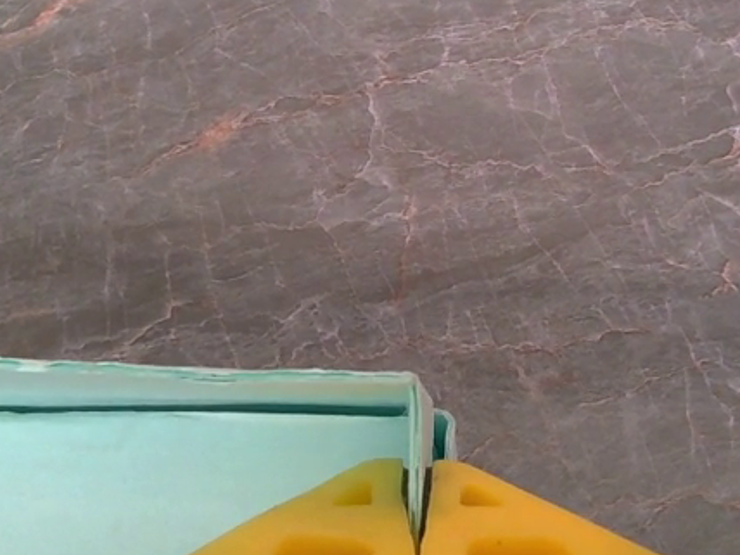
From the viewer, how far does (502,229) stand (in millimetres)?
233

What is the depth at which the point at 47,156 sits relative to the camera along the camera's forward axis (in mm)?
273

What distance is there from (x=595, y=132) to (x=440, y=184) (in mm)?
62

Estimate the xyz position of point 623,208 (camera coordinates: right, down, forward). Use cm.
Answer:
(8.9, -2.4, 22.9)

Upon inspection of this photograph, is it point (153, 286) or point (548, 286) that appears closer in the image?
point (548, 286)

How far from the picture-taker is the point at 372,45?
0.906 ft

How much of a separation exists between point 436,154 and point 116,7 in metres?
0.167

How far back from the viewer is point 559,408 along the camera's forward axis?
0.204 meters

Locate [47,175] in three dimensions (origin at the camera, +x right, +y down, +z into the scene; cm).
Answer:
(-12.4, -4.0, 26.9)

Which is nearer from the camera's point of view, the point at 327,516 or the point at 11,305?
the point at 327,516

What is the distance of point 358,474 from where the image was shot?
0.087 m

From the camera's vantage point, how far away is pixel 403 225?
238 mm

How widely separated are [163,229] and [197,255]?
18 millimetres

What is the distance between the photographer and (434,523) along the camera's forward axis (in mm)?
74

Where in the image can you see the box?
[90,528]

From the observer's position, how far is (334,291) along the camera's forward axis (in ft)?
0.759

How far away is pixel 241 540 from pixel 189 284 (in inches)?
6.94

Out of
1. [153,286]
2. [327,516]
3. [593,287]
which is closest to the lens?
[327,516]
